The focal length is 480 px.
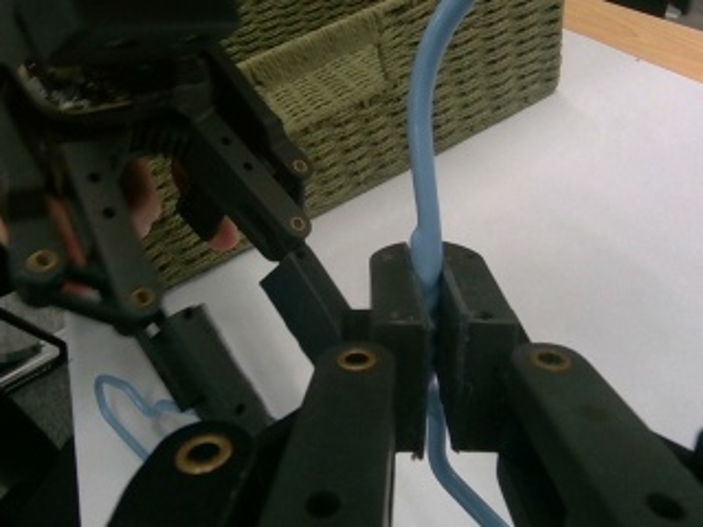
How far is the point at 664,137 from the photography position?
32.0 cm

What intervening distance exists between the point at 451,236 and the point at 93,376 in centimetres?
24.8

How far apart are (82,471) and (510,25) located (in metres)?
0.388

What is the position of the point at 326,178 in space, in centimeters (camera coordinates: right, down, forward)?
(-1.7, -6.0, 33.9)

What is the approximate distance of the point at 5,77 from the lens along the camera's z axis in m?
0.128

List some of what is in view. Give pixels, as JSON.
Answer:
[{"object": "blue hook", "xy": [418, 132]}]

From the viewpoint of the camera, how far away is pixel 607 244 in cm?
27.6

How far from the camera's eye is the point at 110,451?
0.902 ft

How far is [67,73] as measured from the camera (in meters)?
0.133

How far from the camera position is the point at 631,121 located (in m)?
0.337

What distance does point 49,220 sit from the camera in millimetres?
124

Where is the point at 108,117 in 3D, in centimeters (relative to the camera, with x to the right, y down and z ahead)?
(-6.8, -4.1, 13.8)

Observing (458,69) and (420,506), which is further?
(458,69)

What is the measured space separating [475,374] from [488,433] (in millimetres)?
11

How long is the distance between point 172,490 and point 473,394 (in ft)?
0.154

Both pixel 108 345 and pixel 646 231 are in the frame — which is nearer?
pixel 646 231

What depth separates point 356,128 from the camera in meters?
0.328

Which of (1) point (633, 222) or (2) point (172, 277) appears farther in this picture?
(2) point (172, 277)
